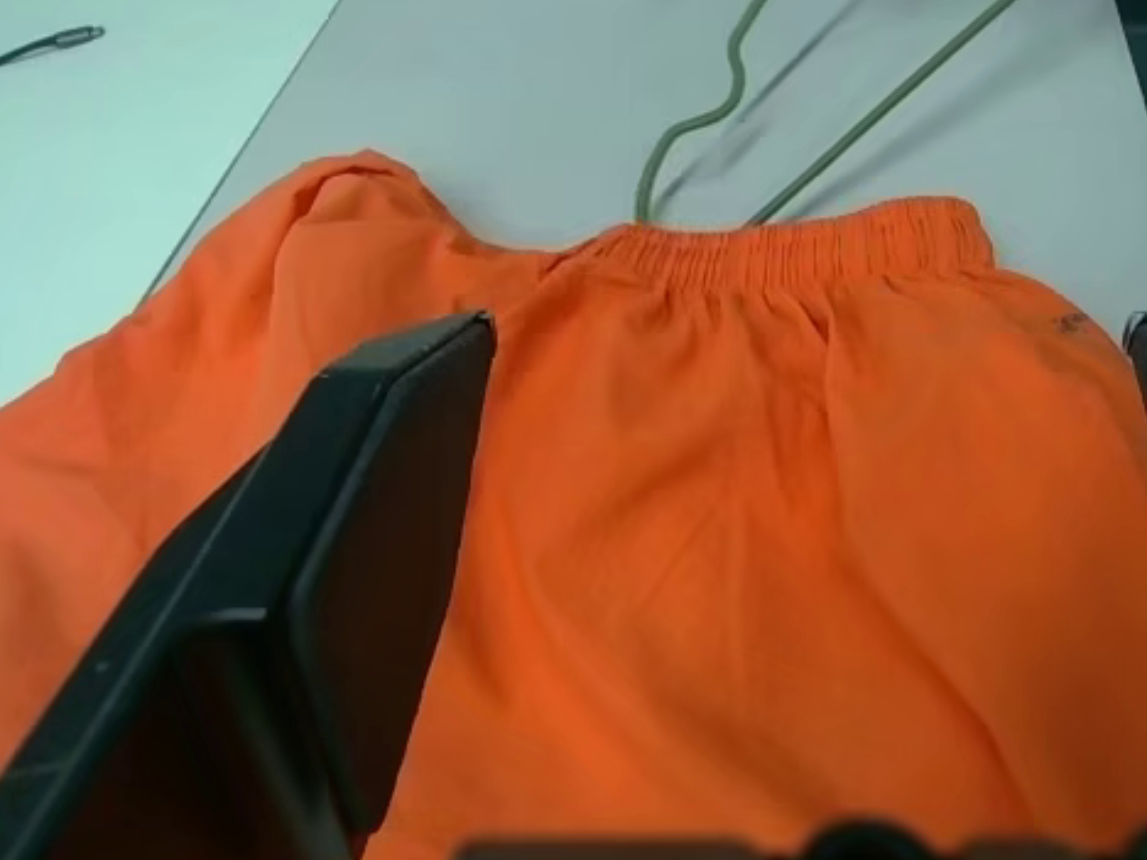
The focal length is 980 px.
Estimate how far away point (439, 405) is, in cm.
8.7
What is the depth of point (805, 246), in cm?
29.6
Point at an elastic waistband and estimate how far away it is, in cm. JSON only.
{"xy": [903, 238], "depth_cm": 28.6}
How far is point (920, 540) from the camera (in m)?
0.225
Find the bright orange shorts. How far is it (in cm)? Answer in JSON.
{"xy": [822, 552], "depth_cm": 23.2}
